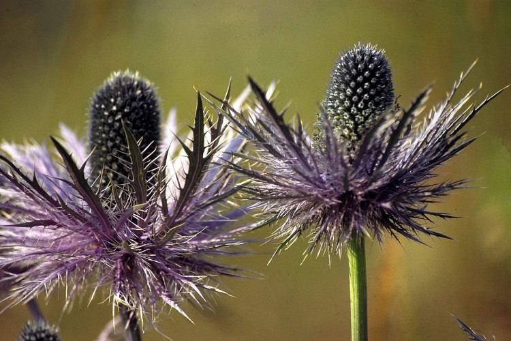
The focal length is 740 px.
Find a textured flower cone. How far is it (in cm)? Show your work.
Position in the image: (111, 121)
Opposite edges: (108, 191), (133, 73)
Size in the image = √((133 - 108)² + (191 - 73)²) = 121 px
Real size ≈ 4.4 cm
Depth = focal length · real size / size in the image = 740 · 4.4 / 121 = 26.9 cm
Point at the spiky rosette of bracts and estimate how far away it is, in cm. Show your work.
Position in the image: (356, 177)
Opposite edges: (231, 167), (473, 138)
Size in the image = √((473 - 231)² + (167 - 138)²) = 244 px
Real size ≈ 7.4 cm
Depth = focal length · real size / size in the image = 740 · 7.4 / 244 = 22.4 cm
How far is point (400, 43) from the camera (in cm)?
35.3
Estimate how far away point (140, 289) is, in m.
0.254
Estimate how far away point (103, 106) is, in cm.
27.3
